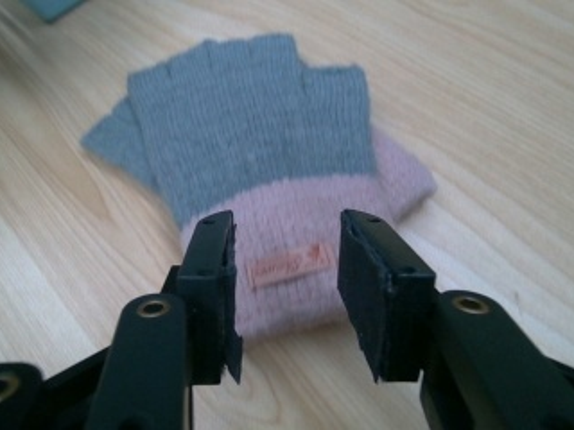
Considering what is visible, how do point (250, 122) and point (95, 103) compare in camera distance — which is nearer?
point (250, 122)

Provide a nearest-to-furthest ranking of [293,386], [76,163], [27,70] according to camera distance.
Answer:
[293,386], [76,163], [27,70]

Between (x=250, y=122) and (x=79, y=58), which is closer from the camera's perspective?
(x=250, y=122)

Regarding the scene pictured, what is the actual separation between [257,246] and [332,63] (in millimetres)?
130

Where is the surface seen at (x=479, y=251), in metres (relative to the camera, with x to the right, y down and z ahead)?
(0.084, 0.016, 0.177)

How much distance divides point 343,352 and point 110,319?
99 millimetres

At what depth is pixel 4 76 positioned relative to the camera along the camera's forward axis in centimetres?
22.1

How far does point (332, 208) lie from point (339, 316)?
39 millimetres

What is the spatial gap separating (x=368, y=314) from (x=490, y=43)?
0.210m

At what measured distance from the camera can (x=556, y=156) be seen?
19.7 centimetres

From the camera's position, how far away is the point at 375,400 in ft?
0.498

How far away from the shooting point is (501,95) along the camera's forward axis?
0.212 metres

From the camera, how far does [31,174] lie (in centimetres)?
19.2

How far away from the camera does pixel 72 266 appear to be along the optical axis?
0.173m

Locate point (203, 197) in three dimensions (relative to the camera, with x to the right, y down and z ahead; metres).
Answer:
(-0.035, -0.007, 0.161)

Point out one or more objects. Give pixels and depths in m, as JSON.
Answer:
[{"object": "pink cuff", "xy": [296, 260], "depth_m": 0.138}]

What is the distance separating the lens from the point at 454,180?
0.192 metres

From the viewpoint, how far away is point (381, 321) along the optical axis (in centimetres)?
7.5
